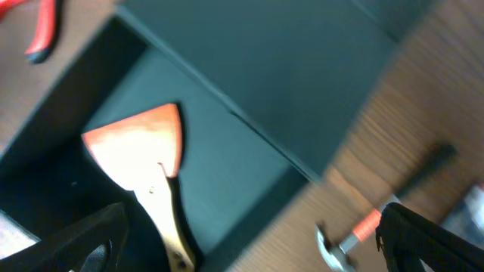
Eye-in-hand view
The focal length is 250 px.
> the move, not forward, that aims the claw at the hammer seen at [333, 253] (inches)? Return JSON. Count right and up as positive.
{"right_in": 4.0, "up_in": -6.2}
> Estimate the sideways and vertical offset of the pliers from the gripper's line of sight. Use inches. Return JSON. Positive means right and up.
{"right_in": -8.2, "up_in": 1.8}
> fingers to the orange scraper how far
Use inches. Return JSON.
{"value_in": 7.6}
